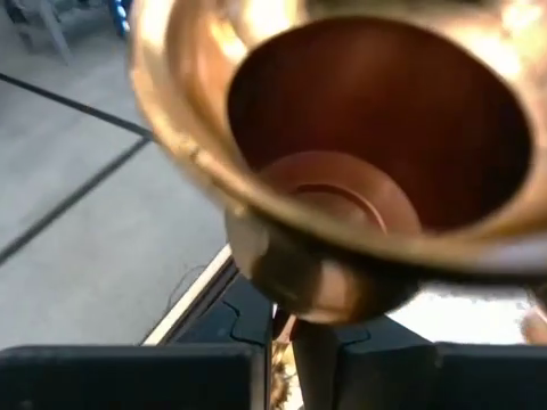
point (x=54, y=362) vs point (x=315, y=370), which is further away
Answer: point (x=315, y=370)
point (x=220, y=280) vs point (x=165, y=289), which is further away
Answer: point (x=165, y=289)
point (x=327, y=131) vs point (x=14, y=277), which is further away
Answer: point (x=14, y=277)
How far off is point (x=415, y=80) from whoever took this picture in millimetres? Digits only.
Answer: 85
